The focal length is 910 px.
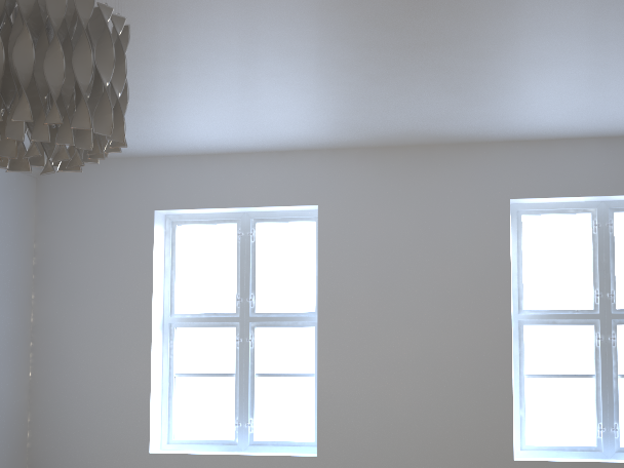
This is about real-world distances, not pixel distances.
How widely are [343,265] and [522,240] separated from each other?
4.09ft

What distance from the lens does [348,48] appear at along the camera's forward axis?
428 cm

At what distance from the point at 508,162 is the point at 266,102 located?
1.80 metres

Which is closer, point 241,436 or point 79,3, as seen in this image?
point 79,3

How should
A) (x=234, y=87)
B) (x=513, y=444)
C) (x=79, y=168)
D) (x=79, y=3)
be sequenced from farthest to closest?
(x=513, y=444)
(x=234, y=87)
(x=79, y=168)
(x=79, y=3)

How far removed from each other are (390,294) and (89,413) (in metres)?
2.31

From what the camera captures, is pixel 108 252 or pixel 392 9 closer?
pixel 392 9

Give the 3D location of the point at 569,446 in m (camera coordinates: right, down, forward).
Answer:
(1.71, 1.41, 5.91)

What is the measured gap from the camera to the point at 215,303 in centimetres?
666

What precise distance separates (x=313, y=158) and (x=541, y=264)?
1.73 metres

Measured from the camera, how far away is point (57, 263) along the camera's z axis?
6.73 meters

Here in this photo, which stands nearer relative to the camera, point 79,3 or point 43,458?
point 79,3

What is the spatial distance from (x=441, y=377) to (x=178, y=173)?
236 centimetres

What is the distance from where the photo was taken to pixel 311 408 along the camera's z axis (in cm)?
639

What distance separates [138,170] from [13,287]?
3.91 feet

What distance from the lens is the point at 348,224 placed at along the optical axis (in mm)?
6241

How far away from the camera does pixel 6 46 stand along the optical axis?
1.75 m

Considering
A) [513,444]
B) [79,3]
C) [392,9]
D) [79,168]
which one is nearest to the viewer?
[79,3]

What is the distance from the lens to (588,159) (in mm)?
5903

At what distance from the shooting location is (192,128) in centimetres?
581

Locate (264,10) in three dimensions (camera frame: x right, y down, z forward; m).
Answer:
(-0.20, -0.92, 3.83)

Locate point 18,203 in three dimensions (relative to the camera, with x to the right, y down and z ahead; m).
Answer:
(-2.08, -0.21, 6.62)

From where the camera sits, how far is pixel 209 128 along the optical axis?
581 cm
